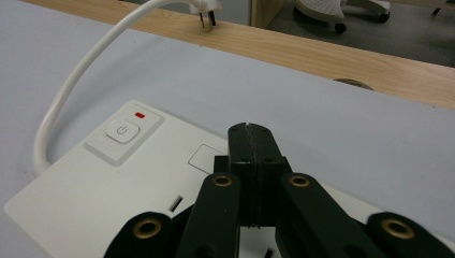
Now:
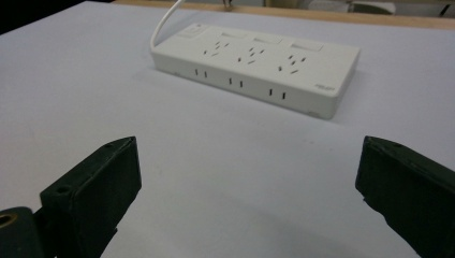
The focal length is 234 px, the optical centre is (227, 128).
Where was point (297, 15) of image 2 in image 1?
[321, 54]
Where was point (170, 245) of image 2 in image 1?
out of view
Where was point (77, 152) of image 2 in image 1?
out of view
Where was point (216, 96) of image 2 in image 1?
out of view
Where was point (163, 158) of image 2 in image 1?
out of view
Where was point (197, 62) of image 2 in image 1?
out of view
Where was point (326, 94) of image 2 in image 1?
out of view
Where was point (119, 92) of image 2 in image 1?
out of view
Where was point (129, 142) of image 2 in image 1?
on the gripper
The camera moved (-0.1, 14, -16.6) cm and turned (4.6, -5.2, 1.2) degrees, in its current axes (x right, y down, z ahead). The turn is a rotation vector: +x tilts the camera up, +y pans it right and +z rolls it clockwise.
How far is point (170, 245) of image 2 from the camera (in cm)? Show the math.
Match in image 1: out of view, so can't triangulate
Estimated depth ≈ 13.7 cm
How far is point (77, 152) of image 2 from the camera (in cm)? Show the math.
Match in image 1: out of view, so can't triangulate
Estimated depth ≈ 20.1 cm
